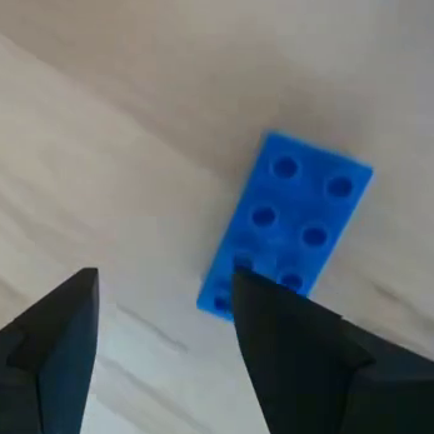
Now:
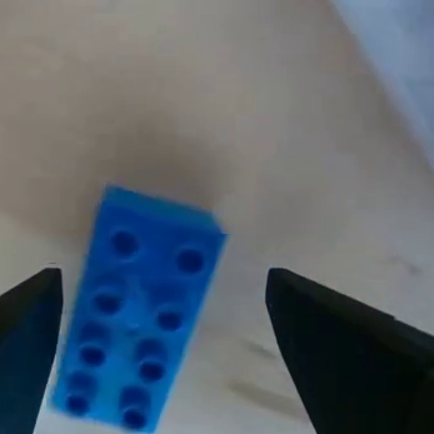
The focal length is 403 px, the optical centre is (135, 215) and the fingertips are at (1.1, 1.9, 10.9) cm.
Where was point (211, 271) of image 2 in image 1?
[358, 197]
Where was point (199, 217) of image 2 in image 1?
[345, 159]
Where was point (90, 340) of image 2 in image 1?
[244, 247]
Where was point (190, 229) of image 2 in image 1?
[342, 160]
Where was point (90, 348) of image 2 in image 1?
[242, 255]
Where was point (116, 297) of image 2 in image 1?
[272, 211]
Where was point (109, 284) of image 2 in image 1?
[266, 201]
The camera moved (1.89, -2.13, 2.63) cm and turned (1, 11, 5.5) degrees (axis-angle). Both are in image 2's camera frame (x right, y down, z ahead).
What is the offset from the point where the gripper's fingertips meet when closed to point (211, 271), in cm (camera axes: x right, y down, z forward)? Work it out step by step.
In image 1: (358, 197)
Lens distortion: small
With the camera's turn undone = (358, 197) rotated by (-1, -11, -5.5) degrees = (263, 189)
Parallax in y = 189 − 271 = -82 px
Pixels from centre = 189 − 215 = -26 px
Depth = (focal length × move down − pixels from centre × move ahead) / parallax = (403 × (-2.13) − (-26) × 2.63) / (-82) = (-858.39 − (-68.38)) / (-82) = -790.01 / (-82) = 9.6 cm
Right of the camera = (x − centre x) × depth / focal length = (211 − 135) × 9.6 / 403 = 1.8 cm
Down from the camera = (y − centre y) × depth / focal length = (271 − 215) × 9.6 / 403 = 1.3 cm
Offset = (right, down, depth) − fingertips = (1.8, 1.3, 9.6) − (1.1, 1.9, 10.9) = (0.7, -0.6, -1.3) cm
Between the fingers? yes
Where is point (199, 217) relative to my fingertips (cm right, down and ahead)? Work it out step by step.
In image 1: (345, 159)
Lens distortion: small
With the camera's turn undone = (345, 159) rotated by (-1, -11, -5.5) degrees = (249, 155)
Parallax in y = 155 − 217 = -62 px
Pixels from centre = 155 − 215 = -60 px
Depth = (focal length × move down − pixels from centre × move ahead) / parallax = (403 × (-2.13) − (-60) × 2.63) / (-62) = (-858.39 − (-157.8)) / (-62) = -700.59 / (-62) = 11.3 cm
Right of the camera = (x − centre x) × depth / focal length = (199 − 135) × 11.3 / 403 = 1.8 cm
Down from the camera = (y − centre y) × depth / focal length = (217 − 215) × 11.3 / 403 = 0.1 cm
Offset = (right, down, depth) − fingertips = (1.8, 0.1, 11.3) − (1.1, 1.9, 10.9) = (0.7, -1.8, 0.4) cm
Between the fingers? maybe
